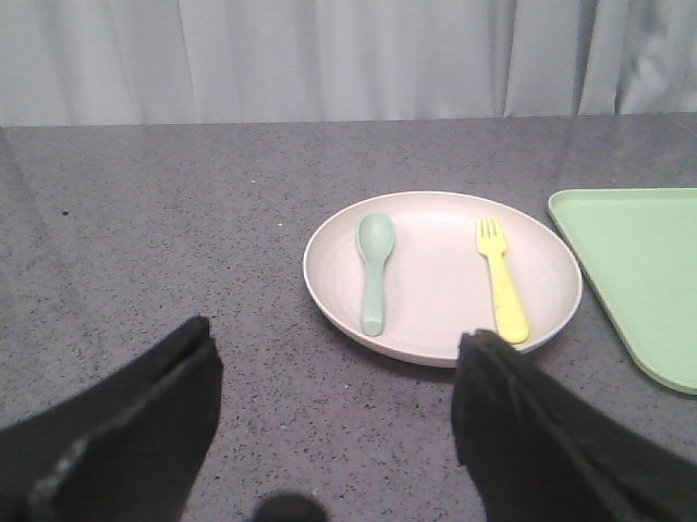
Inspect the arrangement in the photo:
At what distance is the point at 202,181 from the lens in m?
0.63

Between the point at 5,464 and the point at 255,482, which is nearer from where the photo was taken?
the point at 5,464

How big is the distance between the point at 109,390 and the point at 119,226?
1.689 feet

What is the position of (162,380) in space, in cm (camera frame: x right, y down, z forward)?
(-3.0, 2.3, 8.6)

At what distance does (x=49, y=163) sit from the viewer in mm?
681

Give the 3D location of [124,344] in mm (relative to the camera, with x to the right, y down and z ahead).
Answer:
(-172, 82, 412)

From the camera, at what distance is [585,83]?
749mm

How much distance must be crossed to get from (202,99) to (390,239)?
41.3cm

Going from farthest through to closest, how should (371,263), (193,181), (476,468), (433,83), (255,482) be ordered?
(433,83) → (193,181) → (371,263) → (255,482) → (476,468)

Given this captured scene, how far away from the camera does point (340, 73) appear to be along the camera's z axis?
2.417ft

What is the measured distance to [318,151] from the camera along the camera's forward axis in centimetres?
69.3

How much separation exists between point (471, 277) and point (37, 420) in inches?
16.40

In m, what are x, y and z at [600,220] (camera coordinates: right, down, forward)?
(0.249, -0.017, 0.533)

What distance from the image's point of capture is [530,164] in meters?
0.65

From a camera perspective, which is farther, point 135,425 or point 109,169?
point 109,169

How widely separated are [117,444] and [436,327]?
1.174 ft

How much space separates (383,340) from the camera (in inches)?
15.81

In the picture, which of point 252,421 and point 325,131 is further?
point 325,131

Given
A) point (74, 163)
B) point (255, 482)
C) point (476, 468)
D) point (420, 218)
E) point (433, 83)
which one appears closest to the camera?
point (476, 468)

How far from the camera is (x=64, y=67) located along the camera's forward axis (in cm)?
73.3

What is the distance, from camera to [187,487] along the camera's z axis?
0.321 feet

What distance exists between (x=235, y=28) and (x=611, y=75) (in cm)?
51.4

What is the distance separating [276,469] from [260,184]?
1.197 feet
